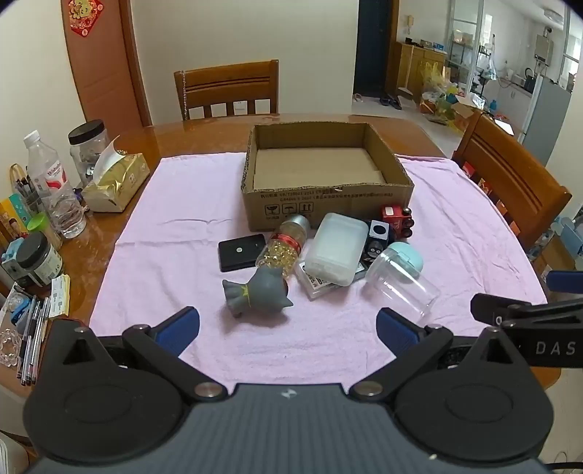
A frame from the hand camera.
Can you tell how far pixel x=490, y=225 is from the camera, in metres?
It's about 0.41 metres away.

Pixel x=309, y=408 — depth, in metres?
Pixel x=309, y=408 sits about 0.05 metres away.

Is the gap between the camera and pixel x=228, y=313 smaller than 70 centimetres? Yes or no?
Yes.

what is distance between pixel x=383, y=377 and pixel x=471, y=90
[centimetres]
450 centimetres

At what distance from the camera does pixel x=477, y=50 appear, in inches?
Close to 92 inches.

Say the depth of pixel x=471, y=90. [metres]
I'd estimate 2.84 metres.

